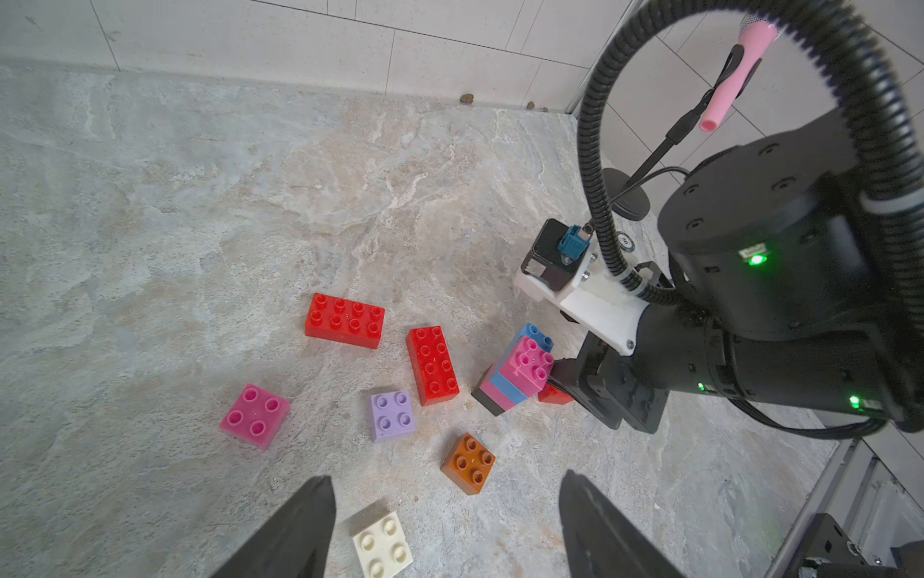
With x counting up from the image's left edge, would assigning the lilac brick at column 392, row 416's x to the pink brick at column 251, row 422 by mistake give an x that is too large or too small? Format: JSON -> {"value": "too large"}
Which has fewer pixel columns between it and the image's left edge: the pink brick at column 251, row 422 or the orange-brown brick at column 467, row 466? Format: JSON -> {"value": "the pink brick"}
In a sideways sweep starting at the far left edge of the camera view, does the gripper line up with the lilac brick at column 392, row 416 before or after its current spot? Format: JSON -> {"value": "before"}
